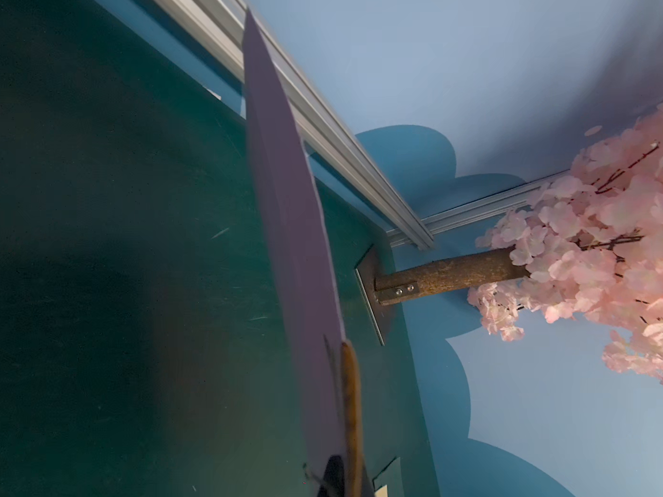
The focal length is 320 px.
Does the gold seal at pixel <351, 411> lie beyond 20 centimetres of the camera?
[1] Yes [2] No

[2] No

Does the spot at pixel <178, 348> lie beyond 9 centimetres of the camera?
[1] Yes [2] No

[1] Yes

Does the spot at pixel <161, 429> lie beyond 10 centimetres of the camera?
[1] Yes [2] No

[1] Yes

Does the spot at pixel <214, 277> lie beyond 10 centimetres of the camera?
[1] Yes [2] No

[1] Yes

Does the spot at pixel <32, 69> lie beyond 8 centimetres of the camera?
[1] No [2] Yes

[2] Yes

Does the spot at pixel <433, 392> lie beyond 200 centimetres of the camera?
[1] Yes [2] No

[2] No

